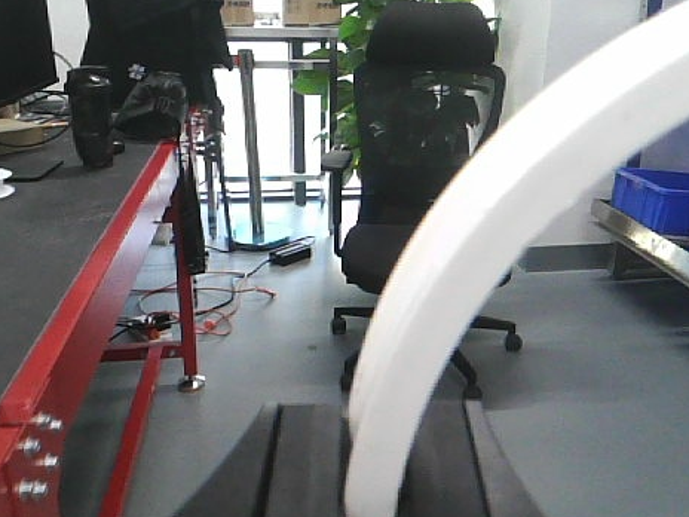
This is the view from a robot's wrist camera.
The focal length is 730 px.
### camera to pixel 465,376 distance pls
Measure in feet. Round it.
7 ft

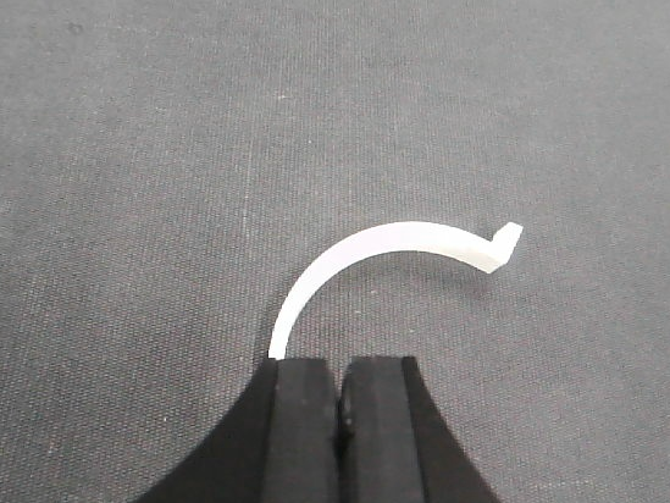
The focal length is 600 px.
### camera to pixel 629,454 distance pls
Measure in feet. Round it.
1 ft

